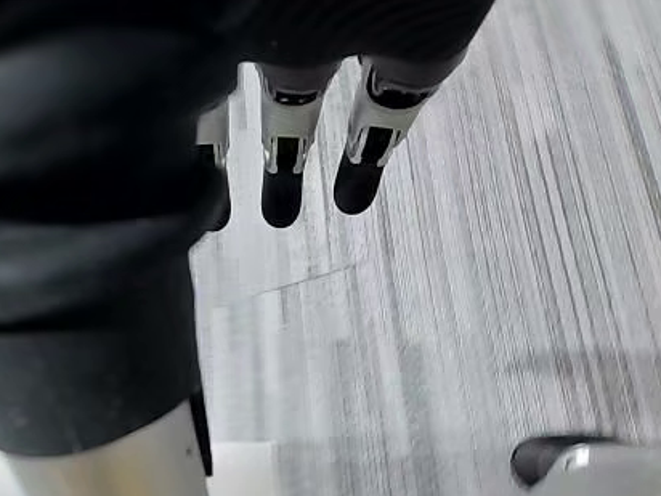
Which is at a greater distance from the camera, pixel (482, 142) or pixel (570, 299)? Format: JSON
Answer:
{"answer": "pixel (482, 142)"}
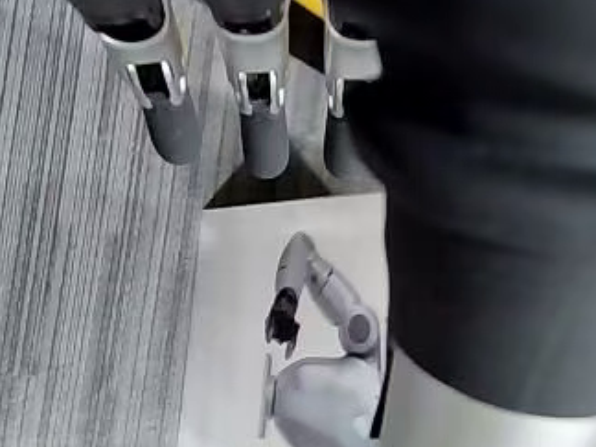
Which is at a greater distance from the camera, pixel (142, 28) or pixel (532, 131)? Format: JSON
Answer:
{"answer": "pixel (142, 28)"}
